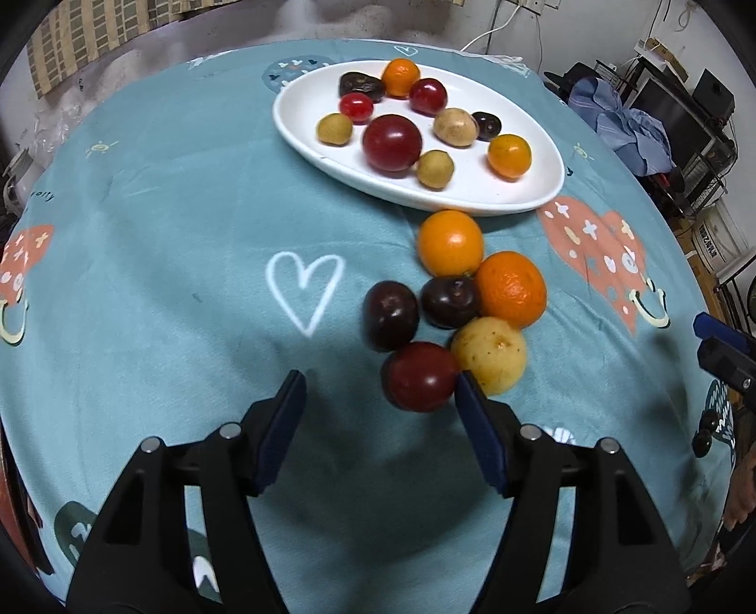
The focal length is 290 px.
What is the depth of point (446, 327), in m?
0.142
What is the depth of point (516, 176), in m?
0.201
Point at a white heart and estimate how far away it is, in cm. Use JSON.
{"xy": [303, 274], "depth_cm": 15.4}
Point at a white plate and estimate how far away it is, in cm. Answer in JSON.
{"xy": [476, 190], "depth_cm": 19.7}
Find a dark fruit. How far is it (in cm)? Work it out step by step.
Position in the image: (390, 305)
Edge pixels: (390, 281), (390, 351)
Apparent span = 351 - 281 = 70 px
Physical span ≈ 3.2 cm
Distance = focal length × physical span / apparent span = 290 × 3.2 / 70 = 13.3 cm
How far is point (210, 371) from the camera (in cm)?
12.5
